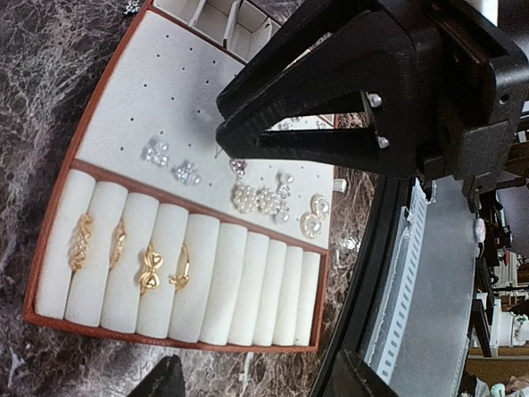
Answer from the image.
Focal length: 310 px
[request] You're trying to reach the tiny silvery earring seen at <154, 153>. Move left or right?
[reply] Left
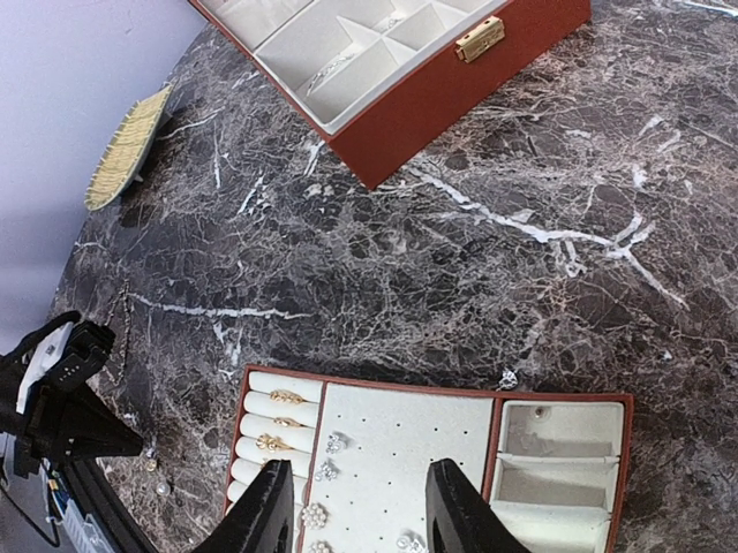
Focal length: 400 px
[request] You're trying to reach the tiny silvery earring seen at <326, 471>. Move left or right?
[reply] Left
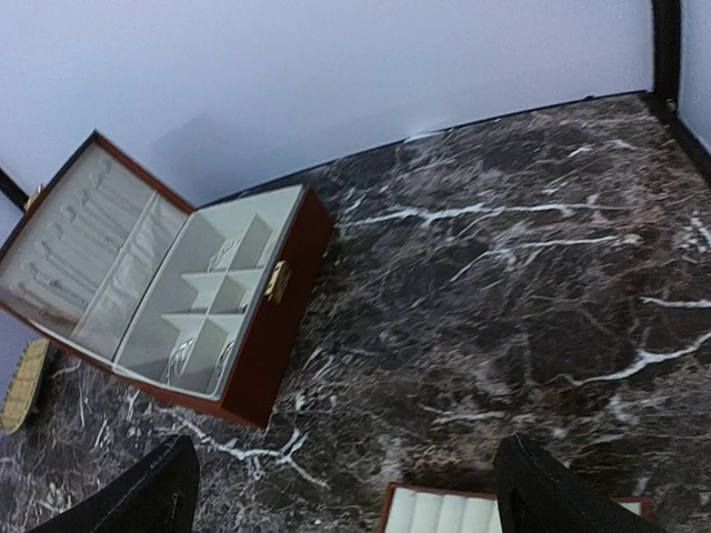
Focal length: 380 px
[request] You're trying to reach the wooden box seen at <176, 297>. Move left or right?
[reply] Left
